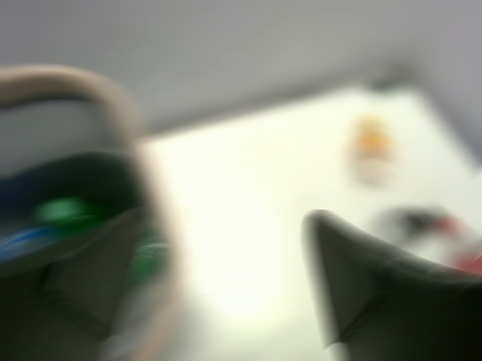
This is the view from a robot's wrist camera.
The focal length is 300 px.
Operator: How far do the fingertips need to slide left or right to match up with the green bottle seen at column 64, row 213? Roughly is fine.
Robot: left: 200 mm
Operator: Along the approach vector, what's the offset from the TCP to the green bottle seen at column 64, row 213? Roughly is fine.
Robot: about 111 mm
